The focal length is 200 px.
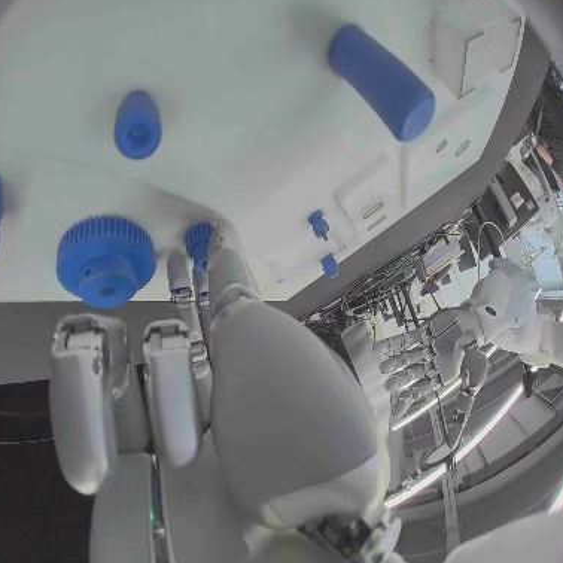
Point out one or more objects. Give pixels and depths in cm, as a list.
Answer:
- blue gear (105, 256): 7.8 cm

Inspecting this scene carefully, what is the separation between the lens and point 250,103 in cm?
6.4

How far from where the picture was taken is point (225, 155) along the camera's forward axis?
8.0cm

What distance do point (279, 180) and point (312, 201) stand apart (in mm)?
48

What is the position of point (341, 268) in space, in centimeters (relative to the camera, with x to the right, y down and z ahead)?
(11.3, -2.0, 36.9)

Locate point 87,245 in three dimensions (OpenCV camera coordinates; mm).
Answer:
(-93, -17, 68)

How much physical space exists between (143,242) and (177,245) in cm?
2.9

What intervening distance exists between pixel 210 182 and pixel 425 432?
193.64 inches

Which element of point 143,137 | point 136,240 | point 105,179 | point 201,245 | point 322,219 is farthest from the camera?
point 322,219

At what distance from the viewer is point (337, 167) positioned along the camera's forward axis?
131mm

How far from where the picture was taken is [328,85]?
2.70 inches

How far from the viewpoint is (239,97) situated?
0.197 feet

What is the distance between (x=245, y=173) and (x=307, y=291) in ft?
0.993

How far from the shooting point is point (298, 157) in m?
0.103

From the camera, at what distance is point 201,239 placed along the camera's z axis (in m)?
0.115

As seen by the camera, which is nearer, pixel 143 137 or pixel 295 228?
pixel 143 137

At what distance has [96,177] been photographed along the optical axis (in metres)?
0.059

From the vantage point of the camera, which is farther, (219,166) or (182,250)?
(182,250)
